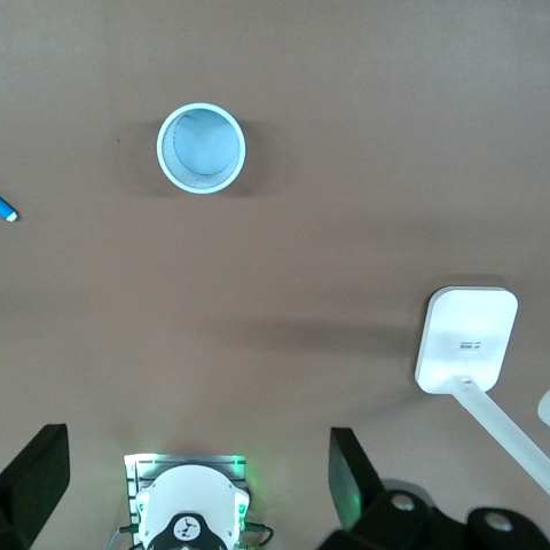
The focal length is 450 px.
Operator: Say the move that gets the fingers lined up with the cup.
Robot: left 2.4 cm, then up 17.7 cm
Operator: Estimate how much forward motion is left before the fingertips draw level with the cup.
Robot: about 39.4 cm
